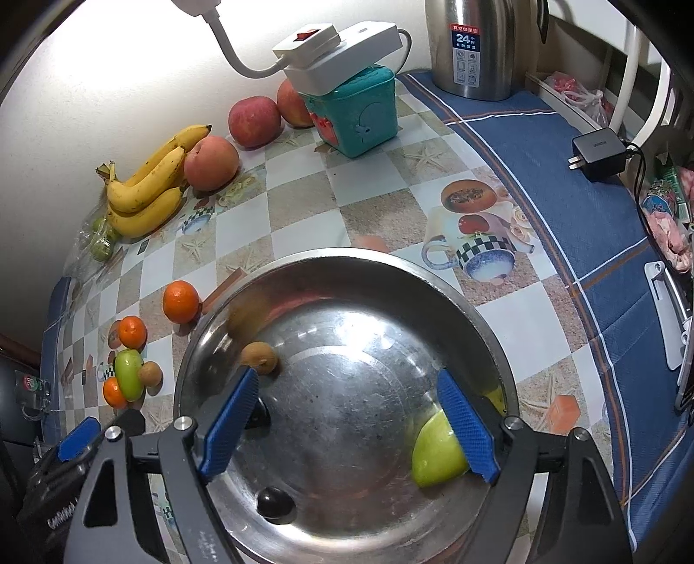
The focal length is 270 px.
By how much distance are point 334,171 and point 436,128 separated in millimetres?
133

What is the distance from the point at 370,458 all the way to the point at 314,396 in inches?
2.33

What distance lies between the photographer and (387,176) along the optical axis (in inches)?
9.22

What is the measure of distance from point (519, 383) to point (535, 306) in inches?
2.31

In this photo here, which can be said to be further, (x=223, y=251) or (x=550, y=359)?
(x=223, y=251)

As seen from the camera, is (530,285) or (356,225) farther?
(356,225)

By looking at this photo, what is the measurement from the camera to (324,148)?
0.273 metres

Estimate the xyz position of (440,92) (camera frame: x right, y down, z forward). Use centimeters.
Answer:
(13.7, -29.8, 28.0)

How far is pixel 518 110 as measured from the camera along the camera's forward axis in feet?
0.789

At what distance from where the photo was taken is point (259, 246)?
0.237 metres

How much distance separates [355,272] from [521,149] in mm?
243

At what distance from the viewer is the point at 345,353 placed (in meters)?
0.185

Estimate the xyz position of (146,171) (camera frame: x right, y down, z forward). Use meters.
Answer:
(-0.294, -0.188, 0.277)

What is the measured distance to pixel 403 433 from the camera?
157mm

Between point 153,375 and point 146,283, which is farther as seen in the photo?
point 146,283

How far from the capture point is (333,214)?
22.9 centimetres

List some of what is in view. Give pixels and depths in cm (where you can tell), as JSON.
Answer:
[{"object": "teal box", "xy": [360, 113], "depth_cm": 20.6}, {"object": "dark grape", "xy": [274, 501], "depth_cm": 13.9}, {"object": "longan", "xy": [259, 358], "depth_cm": 18.0}, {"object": "green fruit", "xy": [434, 460], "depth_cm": 11.8}, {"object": "steel bowl", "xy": [477, 313]}, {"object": "black charger", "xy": [601, 154]}]

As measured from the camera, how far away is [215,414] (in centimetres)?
7.4
